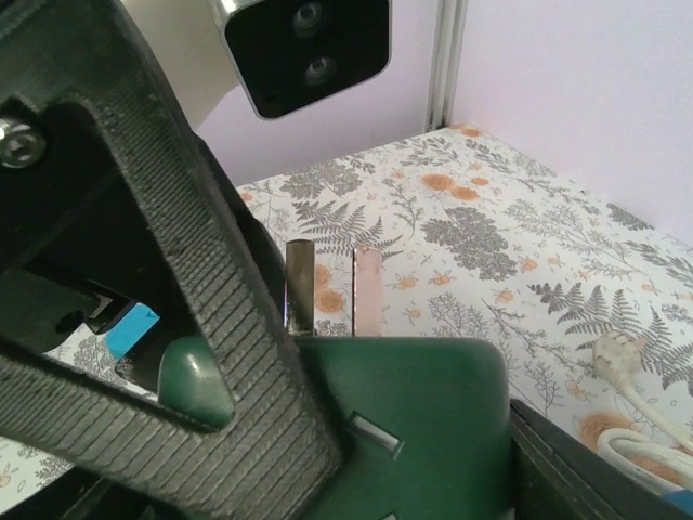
> Estimate the camera's range to point (436, 42).
1: 2922 mm
2: 342 mm
3: 1430 mm
4: 699 mm
4
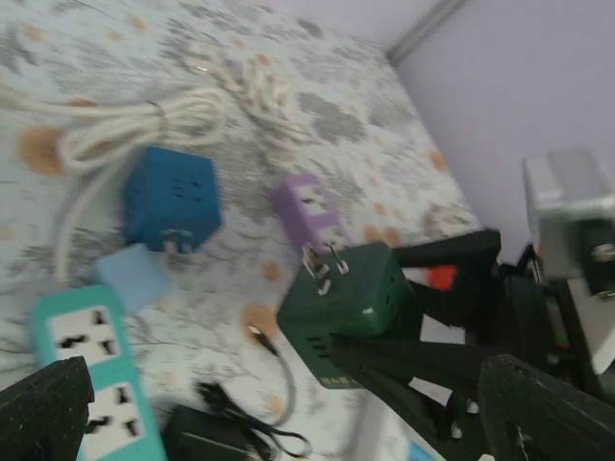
> Estimate the camera's range to point (478, 430).
1: 77 mm
2: 181 mm
3: 118 mm
2
